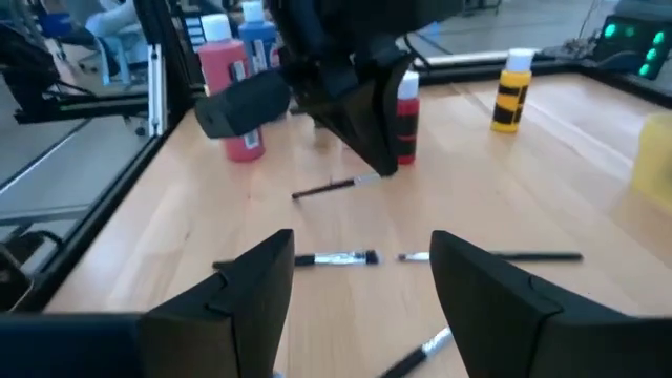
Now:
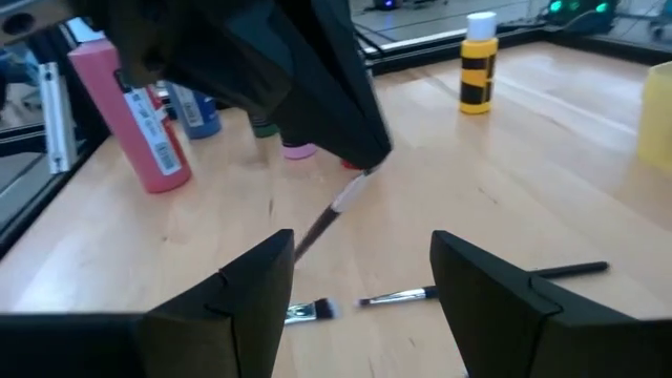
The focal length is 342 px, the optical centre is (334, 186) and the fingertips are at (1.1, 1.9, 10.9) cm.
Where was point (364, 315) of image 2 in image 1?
[402, 266]
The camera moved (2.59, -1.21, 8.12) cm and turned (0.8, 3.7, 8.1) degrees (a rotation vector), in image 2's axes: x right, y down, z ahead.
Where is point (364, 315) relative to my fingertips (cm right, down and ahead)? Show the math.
Same point in image 1: (402, 266)
Lens distortion: small
Without the rotation = (402, 266) rotated by (-0.8, -3.7, -8.1) degrees = (390, 261)
Disparity in y = 261 - 315 = -54 px
Pixels from centre = 261 - 186 = 75 px
Depth = (focal length · move down - pixels from centre · move ahead) / disparity = (342 · (-1.21) - 75 · 8.12) / (-54) = (-413.82 - 609) / (-54) = -1022.82 / (-54) = 18.9 cm
Right of the camera = (x - centre x) · depth / focal length = (364 - 334) · 18.9 / 342 = 1.7 cm
Down from the camera = (y - centre y) · depth / focal length = (315 - 186) · 18.9 / 342 = 7.1 cm
From the fingertips = (right, down, depth) - fingertips = (1.7, 7.1, 18.9) - (1.1, 1.9, 10.9) = (0.6, 5.2, 8.0) cm
If I closed now, would that point be between the fingertips? no
